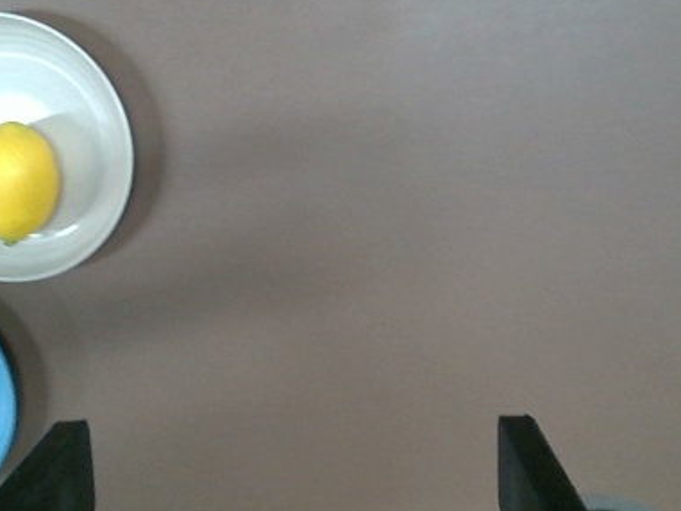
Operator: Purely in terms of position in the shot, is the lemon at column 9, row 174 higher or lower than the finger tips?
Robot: Higher.
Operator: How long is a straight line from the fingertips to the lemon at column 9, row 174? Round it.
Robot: ~15 in.
